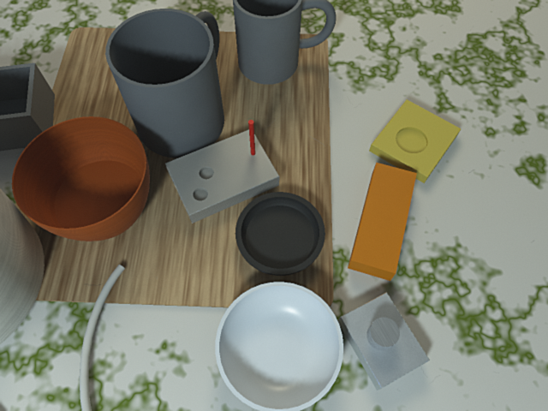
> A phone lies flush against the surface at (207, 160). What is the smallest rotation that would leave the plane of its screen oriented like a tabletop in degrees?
0
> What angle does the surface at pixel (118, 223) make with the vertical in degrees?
9
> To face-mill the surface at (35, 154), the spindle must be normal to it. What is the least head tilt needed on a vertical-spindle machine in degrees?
84
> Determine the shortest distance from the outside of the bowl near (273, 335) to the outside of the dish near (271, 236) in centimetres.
1.4
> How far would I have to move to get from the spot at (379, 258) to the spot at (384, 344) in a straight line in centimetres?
7.4
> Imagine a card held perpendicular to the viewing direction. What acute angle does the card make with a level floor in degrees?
27
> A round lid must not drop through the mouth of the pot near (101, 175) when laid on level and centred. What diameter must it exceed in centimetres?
10.5
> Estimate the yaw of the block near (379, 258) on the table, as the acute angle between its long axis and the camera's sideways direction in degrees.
72
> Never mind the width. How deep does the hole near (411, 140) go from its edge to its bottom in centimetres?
0.3
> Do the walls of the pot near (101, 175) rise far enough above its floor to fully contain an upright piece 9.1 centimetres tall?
no
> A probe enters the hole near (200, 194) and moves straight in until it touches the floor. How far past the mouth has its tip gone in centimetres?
0.5
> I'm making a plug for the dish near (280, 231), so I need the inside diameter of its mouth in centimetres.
6.8
